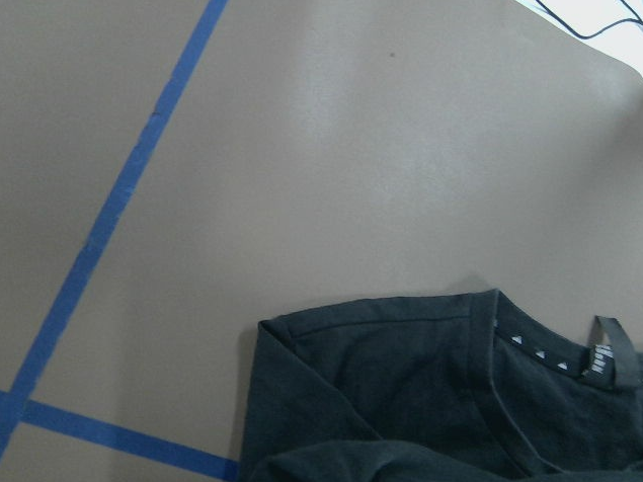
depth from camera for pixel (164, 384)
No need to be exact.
24 cm

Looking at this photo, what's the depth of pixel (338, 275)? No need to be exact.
28 cm

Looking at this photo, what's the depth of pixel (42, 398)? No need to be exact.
22 cm

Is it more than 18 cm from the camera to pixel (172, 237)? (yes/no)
Yes

